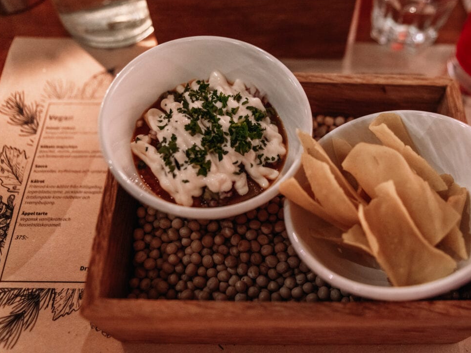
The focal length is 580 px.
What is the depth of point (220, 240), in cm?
35.4
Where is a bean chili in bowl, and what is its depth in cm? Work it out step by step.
Position in the image: (209, 143)
Edge pixels: (133, 152), (285, 134)
Size in pixels = sqrt((285 - 133)^2 + (152 - 134)^2) = 153 px
Real size ≈ 8.8 cm
Depth = focal length * real size / size in pixels = 580 * 8.8 / 153 = 33.4 cm
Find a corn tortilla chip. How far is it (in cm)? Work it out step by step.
Position in the image: (406, 187)
Edge pixels: (354, 147), (450, 228)
Size in pixels = sqrt((450 - 354)^2 + (228 - 147)^2) = 126 px
Real size ≈ 6.5 cm
Depth = focal length * real size / size in pixels = 580 * 6.5 / 126 = 29.9 cm
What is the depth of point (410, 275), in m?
0.297
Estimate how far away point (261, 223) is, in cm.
36.5
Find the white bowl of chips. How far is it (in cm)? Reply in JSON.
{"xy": [409, 214], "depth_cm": 30.2}
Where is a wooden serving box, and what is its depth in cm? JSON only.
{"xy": [290, 314], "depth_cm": 29.2}
